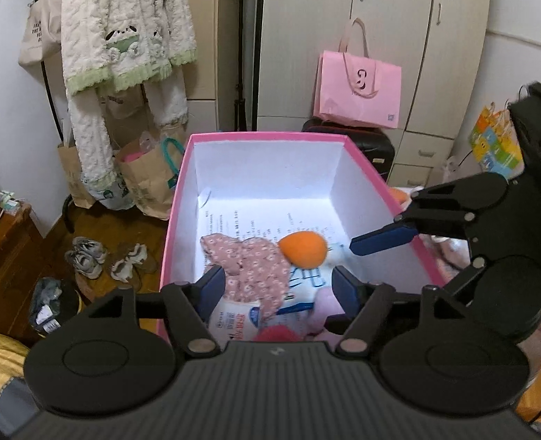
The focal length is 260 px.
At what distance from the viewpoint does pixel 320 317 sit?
225 mm

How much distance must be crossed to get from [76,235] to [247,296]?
1.33 metres

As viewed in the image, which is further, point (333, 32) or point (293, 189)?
point (333, 32)

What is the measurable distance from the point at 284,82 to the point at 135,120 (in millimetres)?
729

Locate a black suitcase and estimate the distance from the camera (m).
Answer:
(370, 141), 0.865 m

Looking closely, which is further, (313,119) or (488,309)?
(313,119)

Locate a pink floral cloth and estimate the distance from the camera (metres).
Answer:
[249,270], 0.237 metres

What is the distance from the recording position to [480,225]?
12.1cm

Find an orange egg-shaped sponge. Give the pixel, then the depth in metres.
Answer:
[304, 253], 0.265 metres

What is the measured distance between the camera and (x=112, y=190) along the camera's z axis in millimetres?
966

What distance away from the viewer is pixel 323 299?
23.5cm

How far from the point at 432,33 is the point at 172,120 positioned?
118.0cm

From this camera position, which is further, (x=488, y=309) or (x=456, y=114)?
(x=456, y=114)

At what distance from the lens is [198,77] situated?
974 mm

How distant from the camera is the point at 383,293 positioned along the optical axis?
0.308ft

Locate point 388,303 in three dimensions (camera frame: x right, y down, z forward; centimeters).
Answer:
(4.3, 3.1, 8.5)

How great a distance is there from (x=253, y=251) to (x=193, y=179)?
0.13 m

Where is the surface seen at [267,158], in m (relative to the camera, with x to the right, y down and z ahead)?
(-0.004, -0.080, 0.332)

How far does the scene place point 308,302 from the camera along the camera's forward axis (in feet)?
0.81

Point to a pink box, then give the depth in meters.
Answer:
(176, 204), 0.210 meters

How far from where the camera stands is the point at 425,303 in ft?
0.25

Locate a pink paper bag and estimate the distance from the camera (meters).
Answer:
(356, 89), 0.809 meters
